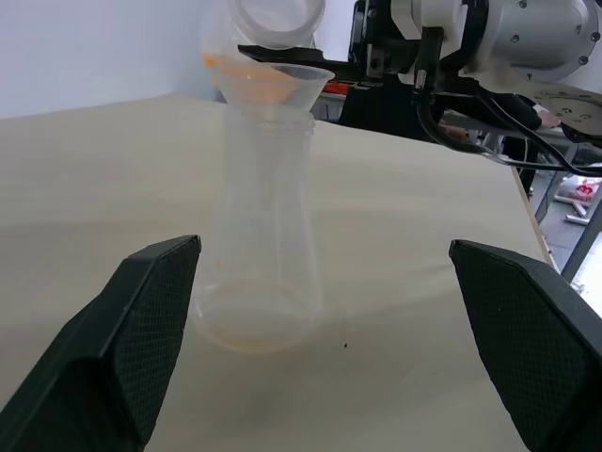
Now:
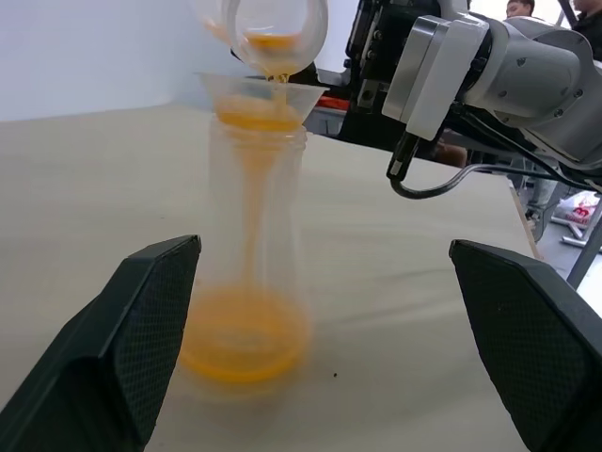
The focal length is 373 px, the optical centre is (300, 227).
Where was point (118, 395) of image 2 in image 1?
on the gripper
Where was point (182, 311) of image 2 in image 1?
on the gripper
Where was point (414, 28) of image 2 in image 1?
out of view
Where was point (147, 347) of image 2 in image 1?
on the gripper
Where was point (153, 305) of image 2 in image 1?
on the gripper
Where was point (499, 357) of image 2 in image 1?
on the gripper
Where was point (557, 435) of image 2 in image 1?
on the gripper
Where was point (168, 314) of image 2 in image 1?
on the gripper
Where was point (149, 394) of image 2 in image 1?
on the gripper
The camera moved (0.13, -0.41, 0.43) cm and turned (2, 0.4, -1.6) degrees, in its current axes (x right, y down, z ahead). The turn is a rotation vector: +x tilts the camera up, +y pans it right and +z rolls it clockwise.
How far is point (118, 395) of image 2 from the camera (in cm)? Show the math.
Same point in image 1: it moves with the camera, so can't triangulate
Estimated depth ≈ 6.0 cm
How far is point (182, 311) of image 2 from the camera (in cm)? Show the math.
Same point in image 1: it moves with the camera, so can't triangulate
Estimated depth ≈ 8.6 cm
